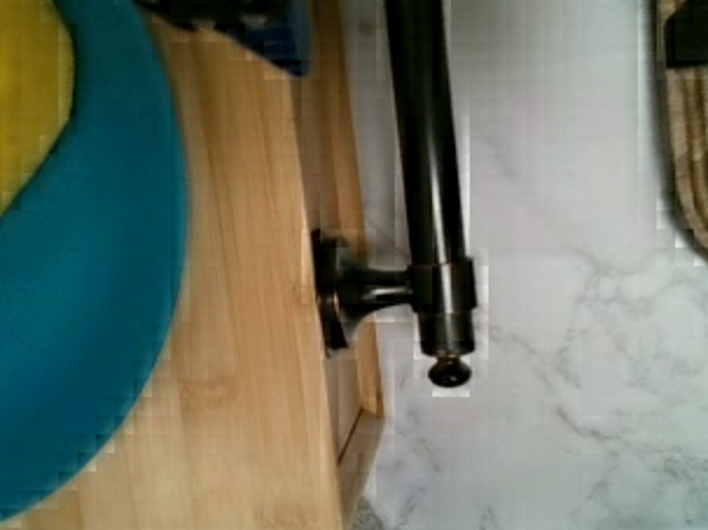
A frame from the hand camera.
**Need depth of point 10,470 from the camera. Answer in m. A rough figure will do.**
Approx. 0.25m

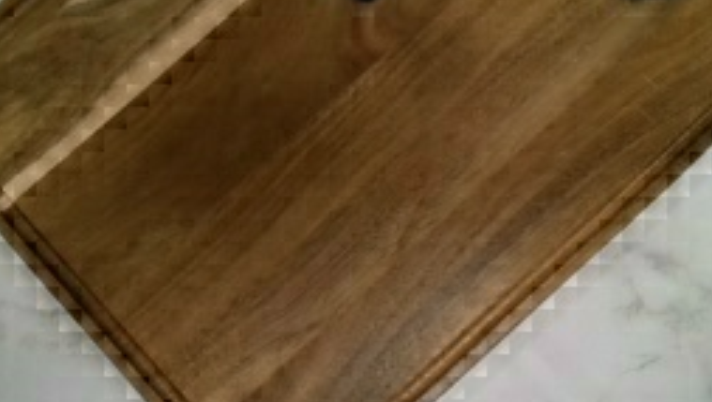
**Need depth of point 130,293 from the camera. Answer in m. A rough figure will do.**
Approx. 0.45m

